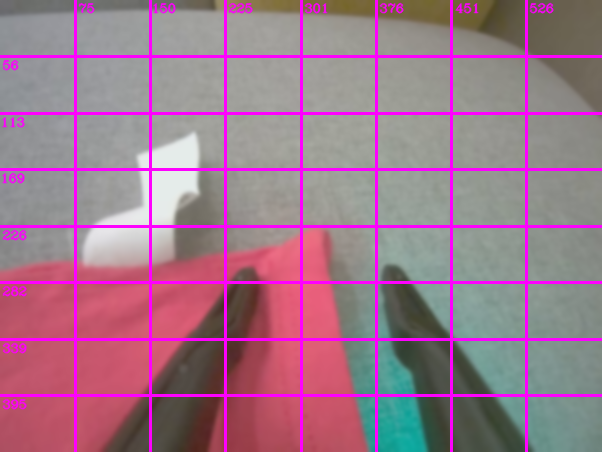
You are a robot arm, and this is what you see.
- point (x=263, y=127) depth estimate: 146 millimetres
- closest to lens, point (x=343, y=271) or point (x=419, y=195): point (x=343, y=271)
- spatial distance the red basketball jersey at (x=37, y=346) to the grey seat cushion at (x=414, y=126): 175 millimetres
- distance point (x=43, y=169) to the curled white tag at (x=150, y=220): 58 millimetres
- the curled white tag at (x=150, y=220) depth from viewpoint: 96 millimetres
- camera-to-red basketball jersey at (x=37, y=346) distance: 84 millimetres
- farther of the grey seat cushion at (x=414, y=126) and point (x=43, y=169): the grey seat cushion at (x=414, y=126)
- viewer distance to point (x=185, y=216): 116 millimetres
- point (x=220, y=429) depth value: 80 millimetres
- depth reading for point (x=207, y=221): 116 millimetres
